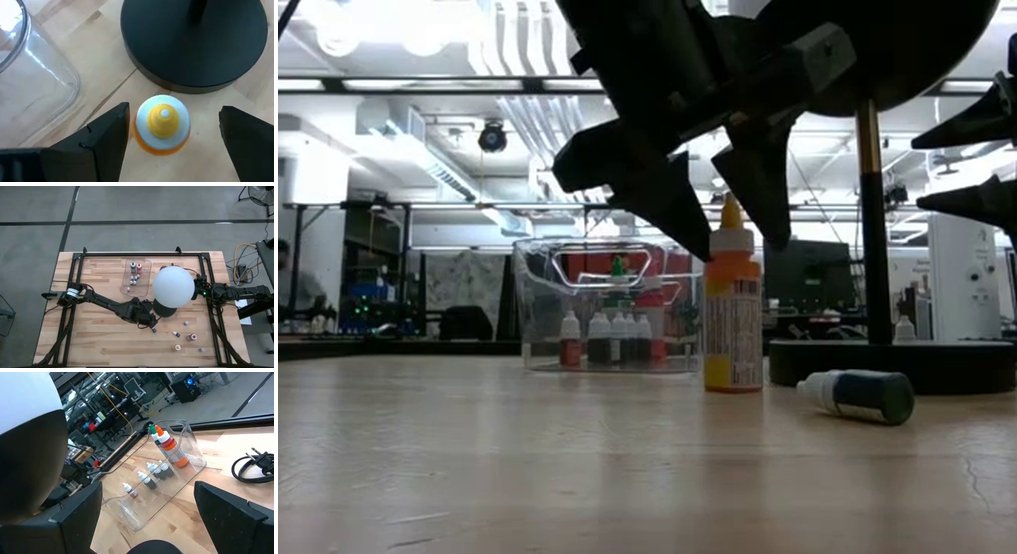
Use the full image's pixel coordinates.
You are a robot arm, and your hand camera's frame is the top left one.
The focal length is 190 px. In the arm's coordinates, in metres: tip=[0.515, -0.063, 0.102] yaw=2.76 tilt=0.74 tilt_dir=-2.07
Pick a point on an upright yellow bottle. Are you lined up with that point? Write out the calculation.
Upright yellow bottle: at (162, 124)
Going straight down, the gripper lands at: (176, 111)
Gap right in the image ≈ -0.012 m
Gap up in the image ≈ -0.011 m
Image right, in the arm's axes = (cos(yaw), sin(yaw)) = (cos(2.76), sin(2.76)) = (-0.928, 0.372)
Image up, in the arm's axes = (-sin(yaw), cos(yaw)) = (-0.372, -0.928)
Move = gap right * image right + gap up * image up = -0.012 * (-0.928, 0.372) + (-0.011) * (-0.372, -0.928) = (0.015, 0.006) m
New position = tip + move = (0.515, -0.063) + (0.015, 0.006) = (0.530, -0.057) m
Length of the move = sqrt(0.015^2 + 0.006^2) = 0.016 m
Lined up (within 0.02 m)? 0.016 < 0.02, so yes
